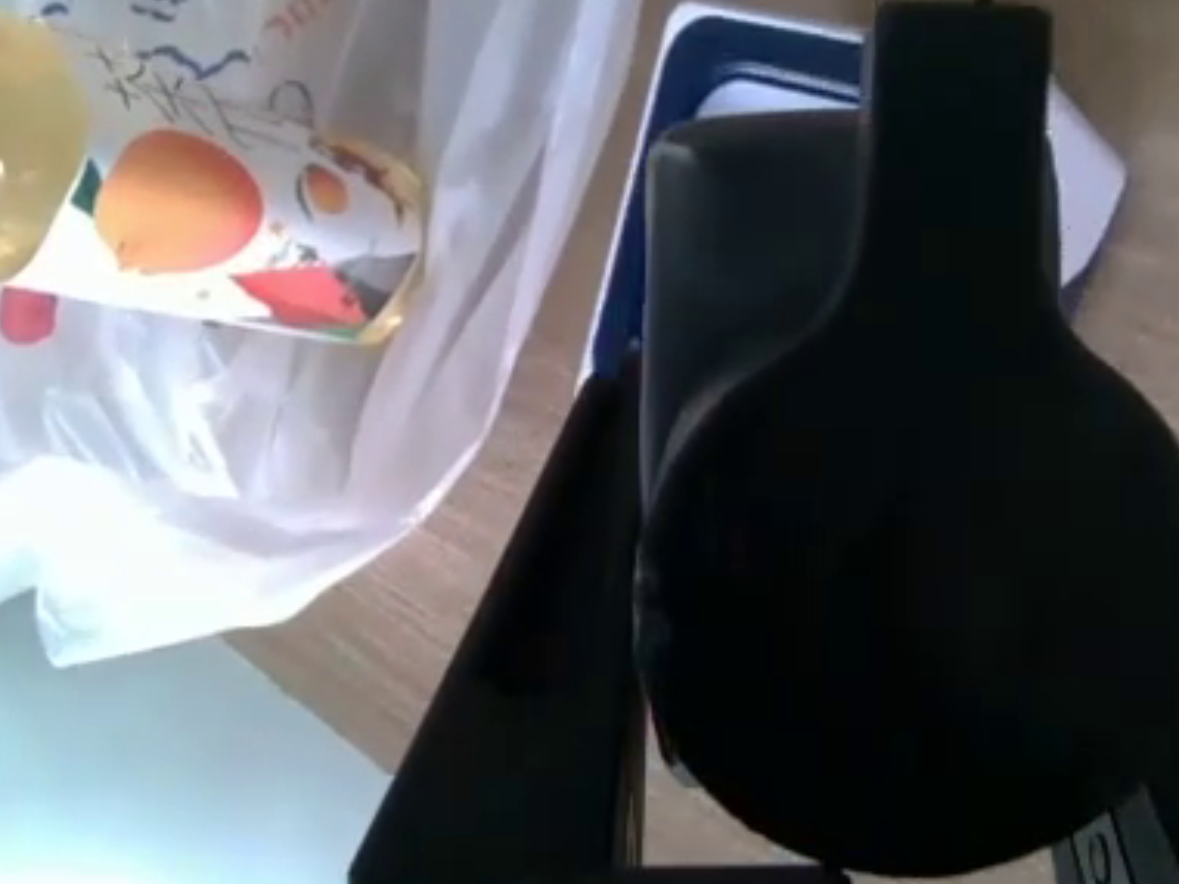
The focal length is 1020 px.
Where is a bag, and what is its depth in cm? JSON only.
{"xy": [159, 469], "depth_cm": 31.4}
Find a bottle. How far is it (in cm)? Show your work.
Pixel: (85, 181)
Opposite edges: (34, 290), (98, 44)
Size in the image = sqrt((98 - 34)^2 + (290 - 44)^2) = 254 px
Real size ≈ 6.8 cm
Distance = focal length * real size / size in the image = 1020 * 6.8 / 254 = 27.3 cm
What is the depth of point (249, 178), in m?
0.292
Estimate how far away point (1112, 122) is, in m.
0.243
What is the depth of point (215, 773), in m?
1.506
